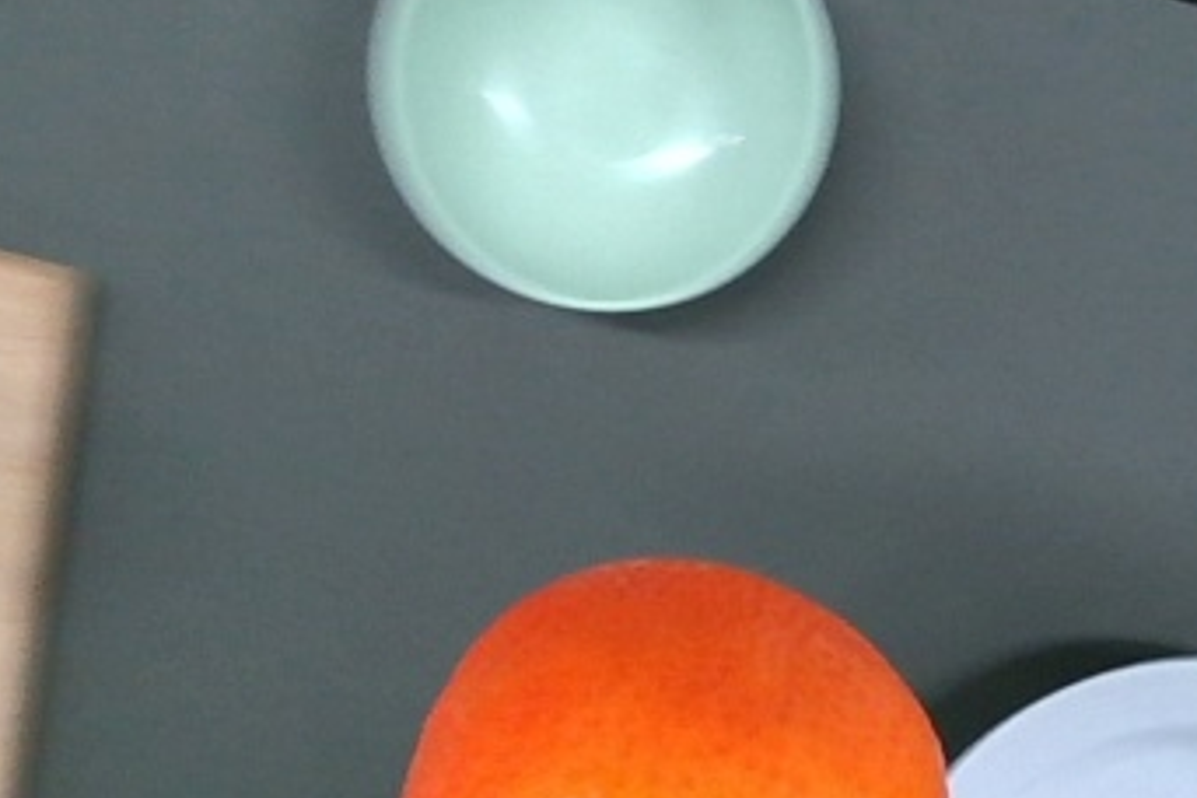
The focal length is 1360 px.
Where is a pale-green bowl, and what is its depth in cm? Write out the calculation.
Position in the image: (600, 64)
Edge pixels: (369, 82), (838, 82)
Apparent size = 838 - 369 = 469 px
Physical size ≈ 14.0 cm
Depth = focal length * physical size / apparent size = 1360 * 14.0 / 469 = 40.6 cm
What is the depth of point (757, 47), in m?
0.430
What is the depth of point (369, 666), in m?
0.505
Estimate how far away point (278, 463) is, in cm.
48.4
